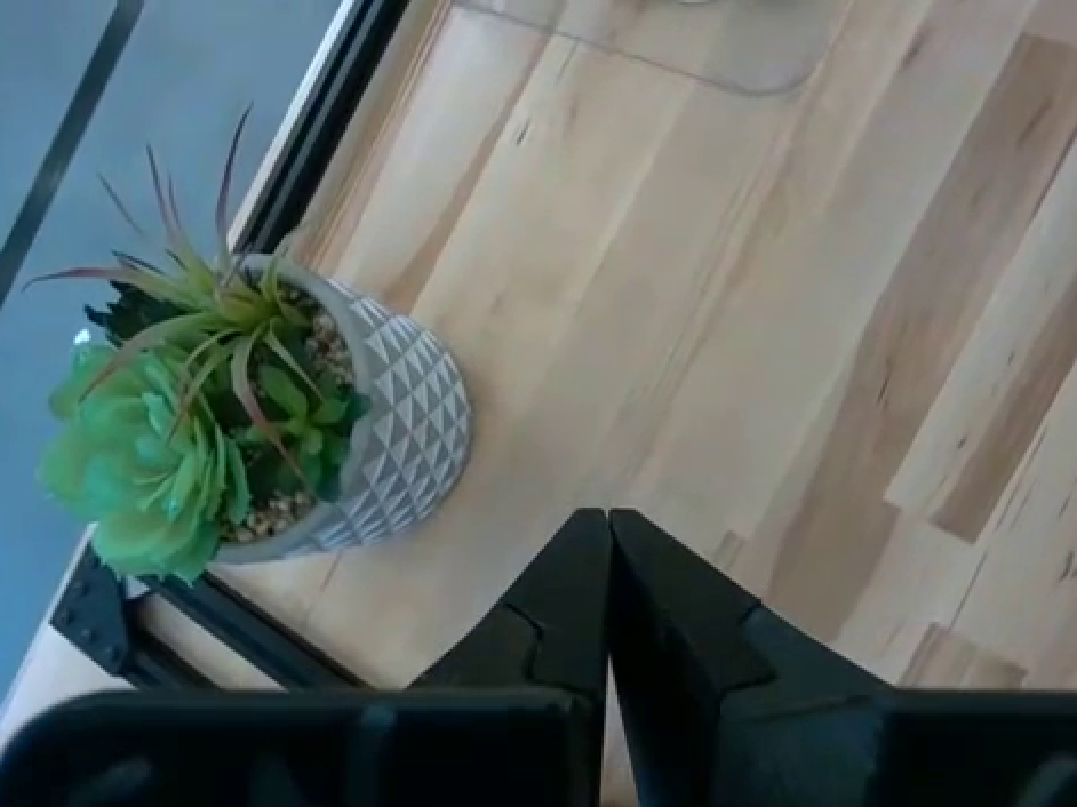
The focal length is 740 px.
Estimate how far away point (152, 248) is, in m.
1.744
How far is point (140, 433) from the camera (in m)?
0.284
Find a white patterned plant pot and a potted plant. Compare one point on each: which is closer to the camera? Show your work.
White patterned plant pot: at (415, 430), depth ≈ 33.2 cm
Potted plant: at (273, 430), depth ≈ 27.7 cm
Comparison: 27.7 < 33.2
Closer: potted plant
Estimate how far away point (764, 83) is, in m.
0.385
